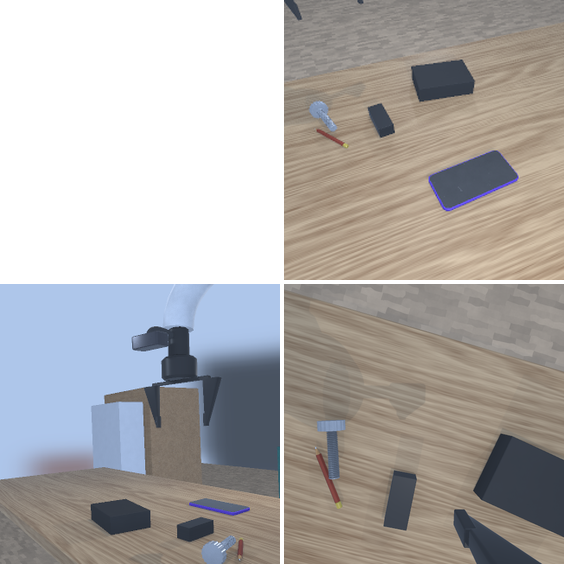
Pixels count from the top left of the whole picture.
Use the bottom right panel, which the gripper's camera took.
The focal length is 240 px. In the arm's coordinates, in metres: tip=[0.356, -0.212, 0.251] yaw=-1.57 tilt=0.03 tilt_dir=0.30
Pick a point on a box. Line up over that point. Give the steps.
Box: at (534, 486)
Going straight down, the gripper lands at: (387, 451)
Offset right in the picture ≈ 0.202 m
Offset up in the picture ≈ -0.037 m
Picture right, in the arm's axes = (cos(yaw), sin(yaw)) = (cos(-1.57), sin(-1.57)) = (0.001, -1.000)
Picture up, in the arm's axes = (-sin(yaw), cos(yaw)) = (1.000, 0.001)
Move = offset right * picture right + offset up * picture up = 0.202 * (0.001, -1.000) + (-0.037) * (1.000, 0.001) = (-0.037, -0.202) m
Goal = tip + move = (0.356, -0.212) + (-0.037, -0.202) = (0.319, -0.414) m
Length of the move = sqrt((-0.037)^2 + (-0.202)^2) = 0.205 m
Lined up before the move (within 0.02 m)? 0.205 >= 0.02, so no
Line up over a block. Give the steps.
Block: at (400, 500)
Going straight down, the gripper lands at: (387, 451)
Offset right in the picture ≈ 0.020 m
Offset up in the picture ≈ -0.065 m
Picture right, in the arm's axes = (cos(yaw), sin(yaw)) = (cos(-1.57), sin(-1.57)) = (0.001, -1.000)
Picture up, in the arm's axes = (-sin(yaw), cos(yaw)) = (1.000, 0.001)
Move = offset right * picture right + offset up * picture up = 0.020 * (0.001, -1.000) + (-0.065) * (1.000, 0.001) = (-0.065, -0.020) m
Goal = tip + move = (0.356, -0.212) + (-0.065, -0.020) = (0.291, -0.232) m
Length of the move = sqrt((-0.065)^2 + (-0.020)^2) = 0.068 m
Lined up before the move (within 0.02 m)? 0.068 >= 0.02, so no
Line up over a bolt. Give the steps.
Bolt: at (332, 444)
Going straight down, the gripper lands at: (387, 451)
Offset right in the picture ≈ -0.076 m
Offset up in the picture ≈ 0.013 m
Picture right, in the arm's axes = (cos(yaw), sin(yaw)) = (cos(-1.57), sin(-1.57)) = (0.001, -1.000)
Picture up, in the arm's axes = (-sin(yaw), cos(yaw)) = (1.000, 0.001)
Move = offset right * picture right + offset up * picture up = -0.076 * (0.001, -1.000) + 0.013 * (1.000, 0.001) = (0.013, 0.076) m
Goal = tip + move = (0.356, -0.212) + (0.013, 0.076) = (0.369, -0.136) m
Length of the move = sqrt(0.013^2 + 0.076^2) = 0.077 m
Lined up before the move (within 0.02 m)? 0.077 >= 0.02, so no
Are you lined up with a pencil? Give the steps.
Pencil: at (327, 480)
Going straight down, the gripper lands at: (387, 451)
Offset right in the picture ≈ -0.088 m
Offset up in the picture ≈ -0.044 m
Picture right, in the arm's axes = (cos(yaw), sin(yaw)) = (cos(-1.57), sin(-1.57)) = (0.001, -1.000)
Picture up, in the arm's axes = (-sin(yaw), cos(yaw)) = (1.000, 0.001)
Move = offset right * picture right + offset up * picture up = -0.088 * (0.001, -1.000) + (-0.044) * (1.000, 0.001) = (-0.044, 0.088) m
Goal = tip + move = (0.356, -0.212) + (-0.044, 0.088) = (0.312, -0.124) m
Length of the move = sqrt((-0.044)^2 + 0.088^2) = 0.098 m
Lined up (within 0.02 m)? 0.098 >= 0.02, so no
